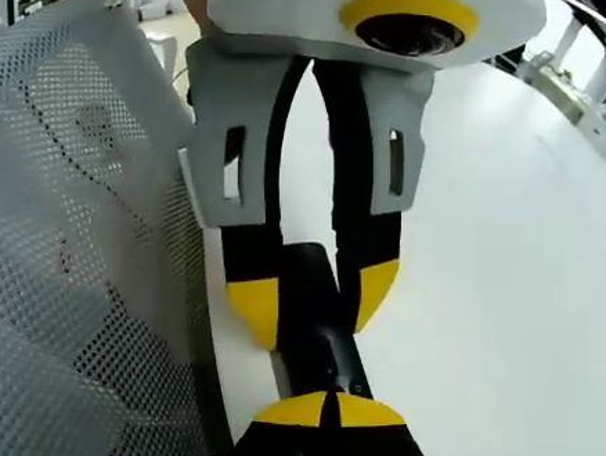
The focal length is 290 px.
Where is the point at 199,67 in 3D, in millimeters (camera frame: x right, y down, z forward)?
(-35, -54, 83)

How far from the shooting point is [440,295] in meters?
0.179

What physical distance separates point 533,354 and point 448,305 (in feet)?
0.298

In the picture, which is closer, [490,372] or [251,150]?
[251,150]

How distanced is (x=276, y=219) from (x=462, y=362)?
146 mm

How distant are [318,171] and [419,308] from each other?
0.129 m

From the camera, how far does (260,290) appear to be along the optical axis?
0.128m

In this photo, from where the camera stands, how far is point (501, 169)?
298mm

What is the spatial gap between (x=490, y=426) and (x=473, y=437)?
0.016 meters

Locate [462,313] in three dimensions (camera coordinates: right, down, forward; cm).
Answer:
(10.9, 5.8, 17.3)

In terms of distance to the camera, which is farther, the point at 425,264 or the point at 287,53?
the point at 425,264

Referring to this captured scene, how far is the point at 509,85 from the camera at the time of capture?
63.8 cm

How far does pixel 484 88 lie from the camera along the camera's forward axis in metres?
0.513

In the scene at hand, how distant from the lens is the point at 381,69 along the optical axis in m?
0.100

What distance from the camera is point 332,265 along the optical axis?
18.5 cm

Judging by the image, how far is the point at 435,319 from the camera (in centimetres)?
16.8

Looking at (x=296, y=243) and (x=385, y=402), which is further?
(x=296, y=243)

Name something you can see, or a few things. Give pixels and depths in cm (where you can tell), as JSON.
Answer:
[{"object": "remote", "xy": [335, 362], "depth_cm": 13.8}, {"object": "mesh panel", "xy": [21, 243]}]
